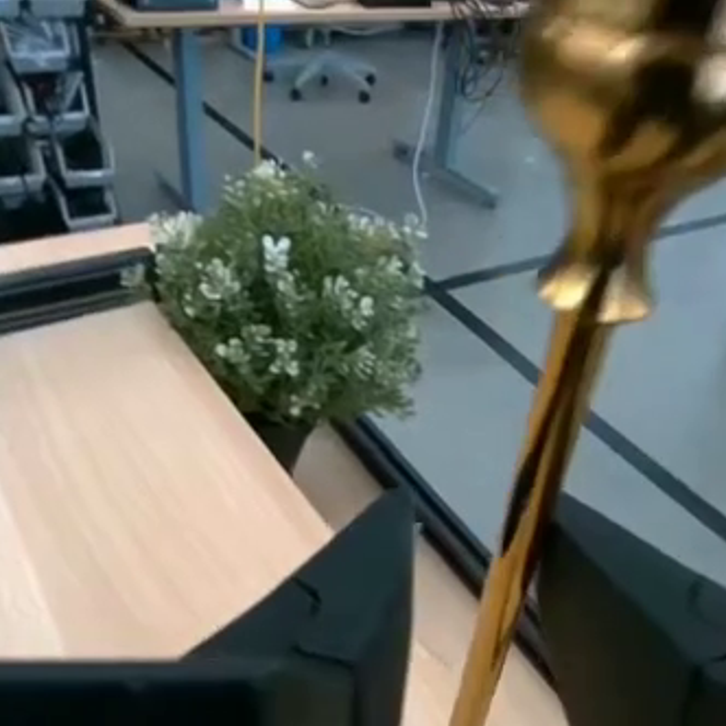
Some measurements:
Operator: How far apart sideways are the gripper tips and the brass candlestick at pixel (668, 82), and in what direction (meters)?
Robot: Right: 0.01 m
